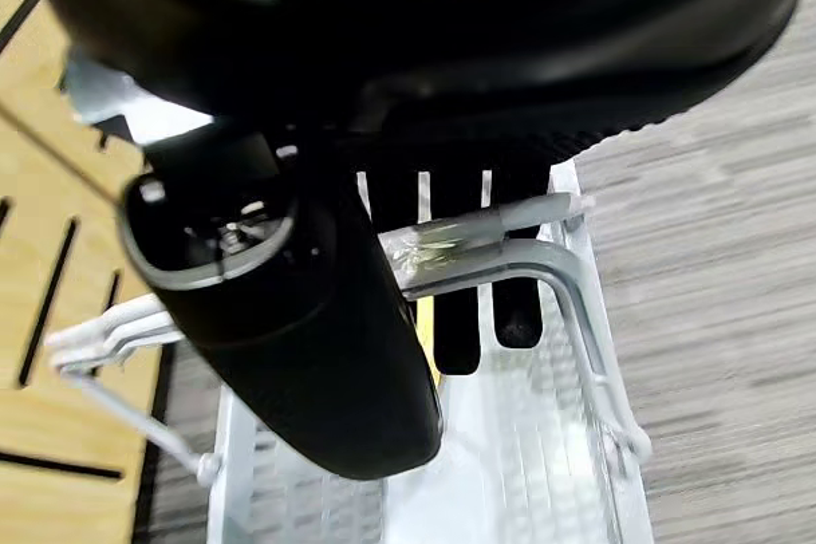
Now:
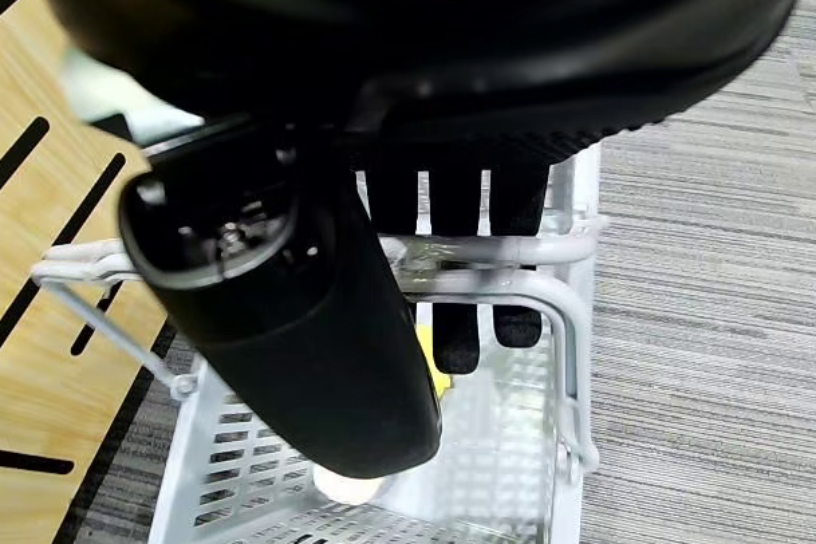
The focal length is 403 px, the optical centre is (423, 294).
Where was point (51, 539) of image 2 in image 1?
[125, 539]
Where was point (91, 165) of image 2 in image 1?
[62, 234]
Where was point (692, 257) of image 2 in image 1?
hidden
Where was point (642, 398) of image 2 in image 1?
hidden
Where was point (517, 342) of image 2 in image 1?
on the gripper
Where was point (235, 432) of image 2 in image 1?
hidden
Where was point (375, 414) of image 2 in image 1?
on the gripper
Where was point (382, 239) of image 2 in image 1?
on the gripper
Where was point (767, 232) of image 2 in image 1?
hidden
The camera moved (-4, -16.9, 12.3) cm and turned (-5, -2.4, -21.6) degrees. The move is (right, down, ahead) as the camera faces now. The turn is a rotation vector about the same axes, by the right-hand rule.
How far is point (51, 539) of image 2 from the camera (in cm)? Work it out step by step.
Same point in image 1: (125, 539)
Lens distortion: small
Corrected for the turn = (125, 539) rotated by (5, 2.4, 21.6) degrees = (102, 374)
Parallax in y = 374 − 539 = -165 px
Pixels from centre = 374 − 294 = 80 px
Depth = (focal length × move down − pixels from centre × move ahead) / parallax = (403 × (-16.9) − 80 × 12.3) / (-165) = (-6810.7 − 984) / (-165) = -7794.7 / (-165) = 47.2 cm
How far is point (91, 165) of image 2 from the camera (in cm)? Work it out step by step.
Same point in image 1: (62, 234)
Lens distortion: small
Corrected for the turn = (62, 234) rotated by (5, 2.4, 21.6) degrees = (134, 75)
Parallax in y = 75 − 165 = -90 px
Pixels from centre = 75 − 294 = -219 px
Depth = (focal length × move down − pixels from centre × move ahead) / parallax = (403 × (-16.9) − (-219) × 12.3) / (-90) = (-6810.7 − (-2693.7)) / (-90) = -4117 / (-90) = 45.7 cm
